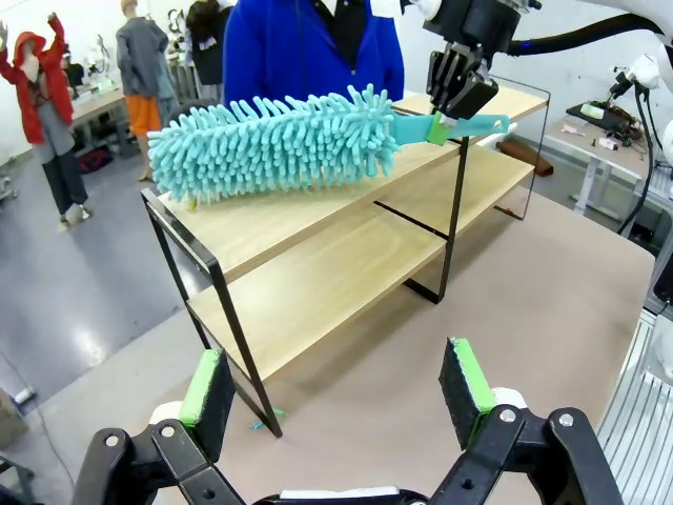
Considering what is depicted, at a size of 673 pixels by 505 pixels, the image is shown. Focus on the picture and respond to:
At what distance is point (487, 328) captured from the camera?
2.263 ft

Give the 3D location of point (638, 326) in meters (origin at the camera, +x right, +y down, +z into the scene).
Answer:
(0.826, 0.187, 0.796)

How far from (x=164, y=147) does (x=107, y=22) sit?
190.68 inches

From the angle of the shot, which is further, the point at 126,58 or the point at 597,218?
the point at 126,58

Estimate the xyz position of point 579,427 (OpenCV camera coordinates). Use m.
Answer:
(0.066, 0.046, 0.081)

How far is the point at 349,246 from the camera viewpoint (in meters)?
0.645

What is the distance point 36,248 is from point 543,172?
420.2 cm

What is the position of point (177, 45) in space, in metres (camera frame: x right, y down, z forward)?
(-1.705, -2.274, 3.405)

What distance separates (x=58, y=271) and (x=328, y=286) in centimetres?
259.8

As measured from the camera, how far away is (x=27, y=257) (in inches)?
93.71

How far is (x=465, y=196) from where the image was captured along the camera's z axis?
0.745 meters

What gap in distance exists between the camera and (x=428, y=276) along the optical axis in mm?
807

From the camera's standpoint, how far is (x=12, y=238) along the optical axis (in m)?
2.598

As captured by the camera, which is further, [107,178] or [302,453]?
[107,178]

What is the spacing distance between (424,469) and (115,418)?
1.489 m

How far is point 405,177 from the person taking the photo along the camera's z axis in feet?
1.518

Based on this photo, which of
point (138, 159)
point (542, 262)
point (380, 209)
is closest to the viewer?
point (380, 209)

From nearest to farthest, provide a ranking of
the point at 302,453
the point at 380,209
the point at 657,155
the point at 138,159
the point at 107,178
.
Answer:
the point at 302,453, the point at 380,209, the point at 657,155, the point at 107,178, the point at 138,159

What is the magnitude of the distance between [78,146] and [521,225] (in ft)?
14.111

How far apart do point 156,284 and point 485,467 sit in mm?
2298

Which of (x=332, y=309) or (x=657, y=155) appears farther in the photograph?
(x=657, y=155)

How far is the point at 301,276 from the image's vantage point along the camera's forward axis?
596 millimetres

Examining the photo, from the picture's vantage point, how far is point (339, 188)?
43.8 centimetres
